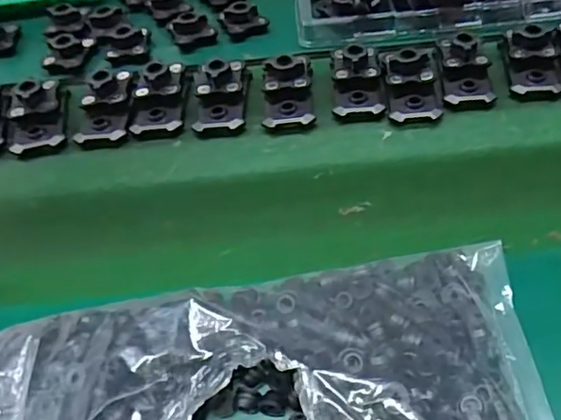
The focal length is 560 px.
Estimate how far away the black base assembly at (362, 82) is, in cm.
58.6
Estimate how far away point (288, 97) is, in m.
0.563
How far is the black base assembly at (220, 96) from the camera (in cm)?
58.9
